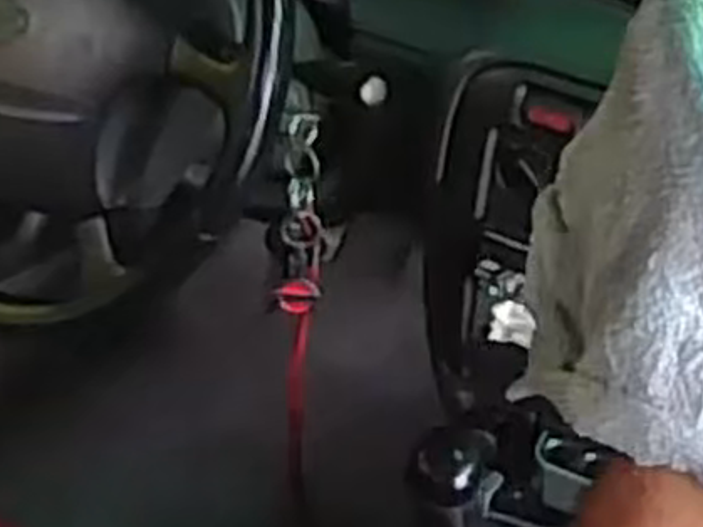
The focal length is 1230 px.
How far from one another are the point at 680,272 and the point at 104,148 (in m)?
0.48

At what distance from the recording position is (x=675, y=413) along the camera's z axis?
338 mm

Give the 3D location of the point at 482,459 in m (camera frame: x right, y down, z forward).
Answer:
(0.071, 0.107, 0.670)

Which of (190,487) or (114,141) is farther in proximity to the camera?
(190,487)

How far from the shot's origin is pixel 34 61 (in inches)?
30.02

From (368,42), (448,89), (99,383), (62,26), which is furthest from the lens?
(99,383)

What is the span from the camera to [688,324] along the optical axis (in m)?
0.34

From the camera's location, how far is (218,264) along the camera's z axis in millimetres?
1340

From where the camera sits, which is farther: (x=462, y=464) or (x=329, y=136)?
(x=329, y=136)

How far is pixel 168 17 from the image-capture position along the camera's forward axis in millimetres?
750

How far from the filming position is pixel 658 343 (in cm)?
33.8

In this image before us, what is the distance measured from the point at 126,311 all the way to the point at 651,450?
1.02 metres

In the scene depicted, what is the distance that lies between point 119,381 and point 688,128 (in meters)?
1.03

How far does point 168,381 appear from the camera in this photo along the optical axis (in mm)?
1323

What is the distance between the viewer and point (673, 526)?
35.5cm

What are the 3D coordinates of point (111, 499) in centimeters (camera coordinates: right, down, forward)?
(-24.2, 24.0, 129.8)

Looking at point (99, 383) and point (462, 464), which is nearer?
point (462, 464)

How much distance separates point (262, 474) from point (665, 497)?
1.02 metres

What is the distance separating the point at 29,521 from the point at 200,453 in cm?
18.0

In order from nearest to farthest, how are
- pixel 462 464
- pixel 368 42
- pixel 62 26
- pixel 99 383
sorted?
pixel 462 464
pixel 62 26
pixel 368 42
pixel 99 383

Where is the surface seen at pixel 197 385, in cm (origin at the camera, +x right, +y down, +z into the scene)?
(-16.1, 12.9, 133.5)

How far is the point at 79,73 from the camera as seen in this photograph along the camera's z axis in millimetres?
743

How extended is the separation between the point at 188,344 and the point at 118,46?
0.62 meters
